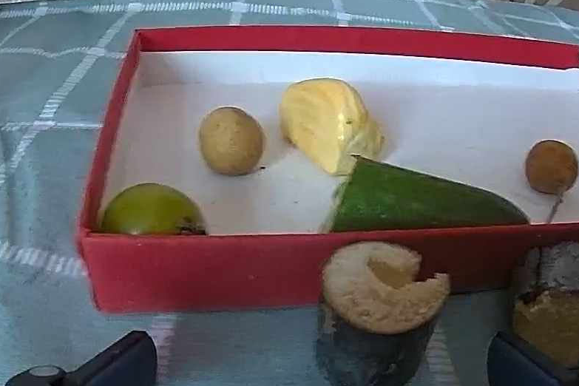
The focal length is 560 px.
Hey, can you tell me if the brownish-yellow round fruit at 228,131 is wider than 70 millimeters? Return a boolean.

False

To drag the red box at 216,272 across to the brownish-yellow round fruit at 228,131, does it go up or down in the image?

Up

